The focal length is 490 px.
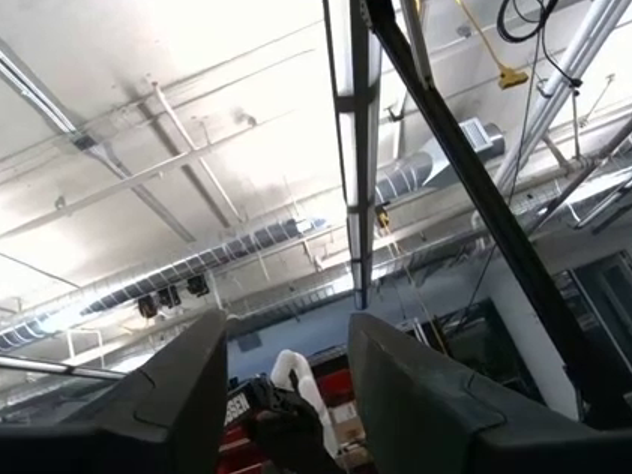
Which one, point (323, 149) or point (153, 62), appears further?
point (323, 149)

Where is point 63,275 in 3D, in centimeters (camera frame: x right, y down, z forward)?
(-207.9, 31.3, 376.4)

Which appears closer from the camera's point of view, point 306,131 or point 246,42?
point 246,42

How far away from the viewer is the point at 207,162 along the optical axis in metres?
3.287

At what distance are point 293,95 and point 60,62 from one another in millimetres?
1368

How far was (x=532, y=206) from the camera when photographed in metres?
5.558

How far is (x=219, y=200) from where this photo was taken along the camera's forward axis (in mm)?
3716

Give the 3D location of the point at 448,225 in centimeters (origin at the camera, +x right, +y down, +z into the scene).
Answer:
(139.2, -11.6, 544.9)

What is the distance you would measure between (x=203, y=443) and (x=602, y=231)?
6.868m

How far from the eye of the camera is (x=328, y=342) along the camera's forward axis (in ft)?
18.135

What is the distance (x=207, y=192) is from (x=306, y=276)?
1948mm

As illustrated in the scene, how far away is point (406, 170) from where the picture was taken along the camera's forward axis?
374.6 centimetres

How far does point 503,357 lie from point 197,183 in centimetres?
377.4

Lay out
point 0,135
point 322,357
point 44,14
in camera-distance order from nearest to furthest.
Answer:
point 44,14, point 0,135, point 322,357

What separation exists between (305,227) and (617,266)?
3927mm

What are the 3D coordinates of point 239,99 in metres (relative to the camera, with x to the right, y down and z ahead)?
(-0.462, -0.814, 2.877)

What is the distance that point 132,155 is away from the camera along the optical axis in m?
2.938

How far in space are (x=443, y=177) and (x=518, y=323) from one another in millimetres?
2380

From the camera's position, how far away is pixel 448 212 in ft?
17.169

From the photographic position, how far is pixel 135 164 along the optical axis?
302.6 cm

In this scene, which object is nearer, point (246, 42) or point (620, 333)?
point (246, 42)

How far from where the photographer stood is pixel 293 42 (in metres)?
2.634

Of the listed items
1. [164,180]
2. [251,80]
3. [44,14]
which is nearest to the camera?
[44,14]
